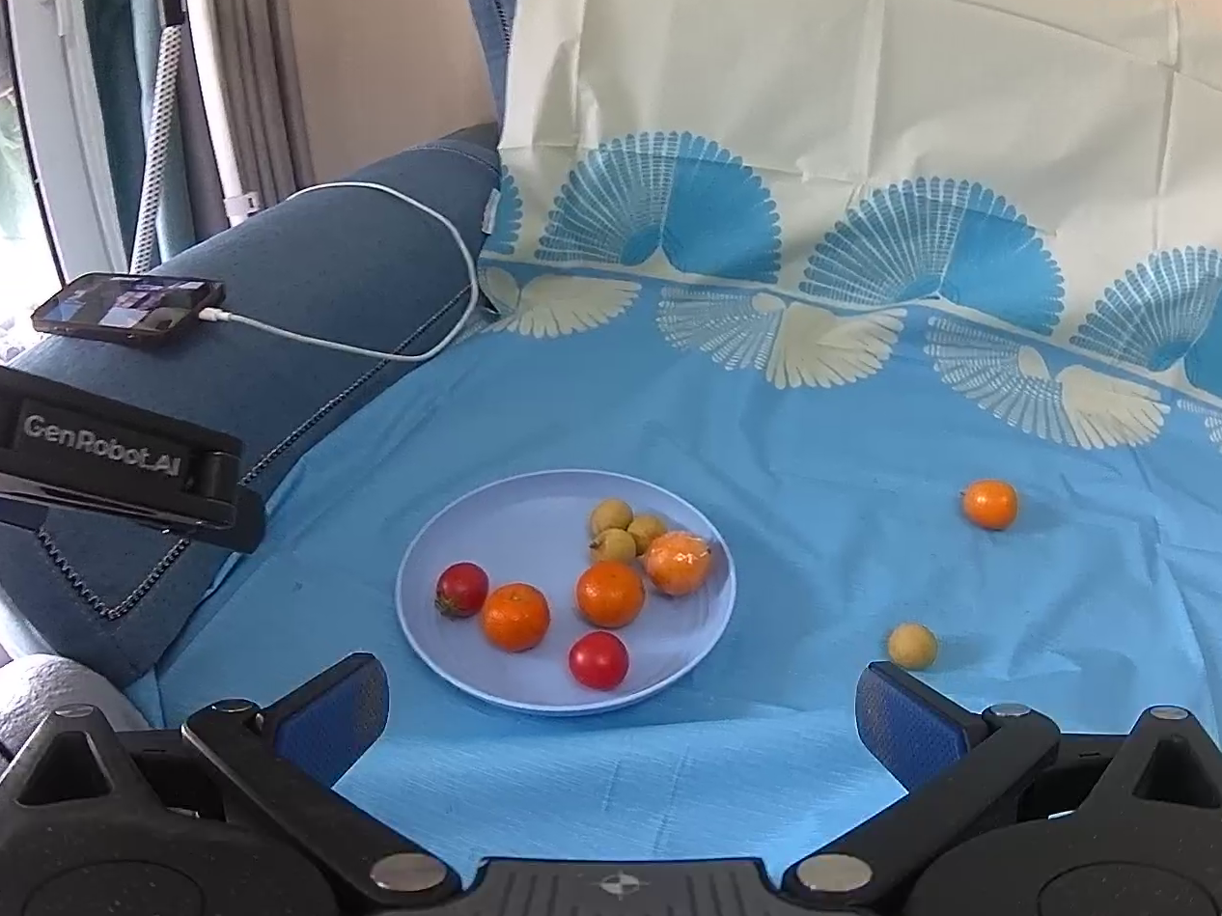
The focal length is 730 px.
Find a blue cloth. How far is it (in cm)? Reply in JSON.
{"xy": [1148, 576], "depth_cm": 40.8}
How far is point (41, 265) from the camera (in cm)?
84.4
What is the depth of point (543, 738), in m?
0.33
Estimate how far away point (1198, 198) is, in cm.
50.1
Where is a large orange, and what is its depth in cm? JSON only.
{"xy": [611, 594], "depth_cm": 39.0}
